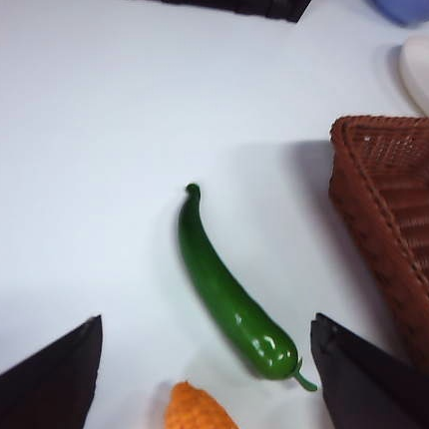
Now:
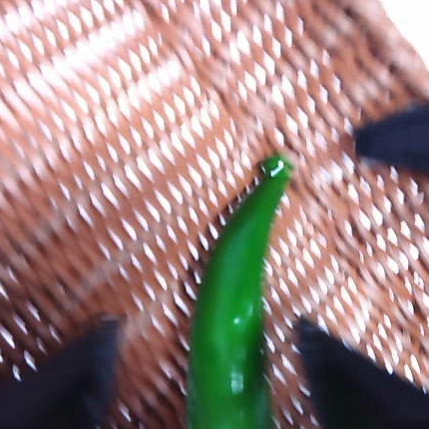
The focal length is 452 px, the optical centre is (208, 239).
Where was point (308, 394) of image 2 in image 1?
on the gripper
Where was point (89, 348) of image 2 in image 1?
on the gripper
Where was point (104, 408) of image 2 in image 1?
on the gripper
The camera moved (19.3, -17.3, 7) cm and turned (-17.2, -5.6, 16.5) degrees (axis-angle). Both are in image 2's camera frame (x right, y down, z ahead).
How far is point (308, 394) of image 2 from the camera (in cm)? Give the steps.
In image 1: it moves with the camera, so can't triangulate
Depth ~ 8.6 cm
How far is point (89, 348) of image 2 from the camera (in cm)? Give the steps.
In image 1: it moves with the camera, so can't triangulate
Depth ~ 9.4 cm
